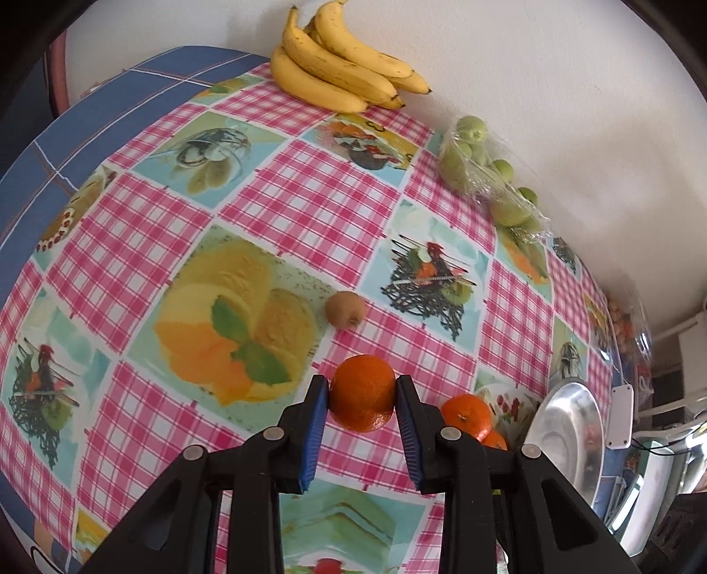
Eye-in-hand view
The distance between the camera and pixel (323, 392) comes out to 10.6 cm.
From where the picture was taken, pixel (307, 272) is about 19.2 cm away.
The distance of pixel (324, 340) from pixel (343, 273) is about 5.3 cm.
Pixel (151, 457) appears at a camera distance of 11.2 cm.
Between pixel (336, 407) and pixel (343, 273), the one that comes first in depth is pixel (336, 407).
In camera coordinates, pixel (379, 483) has a depth of 15.9 cm.
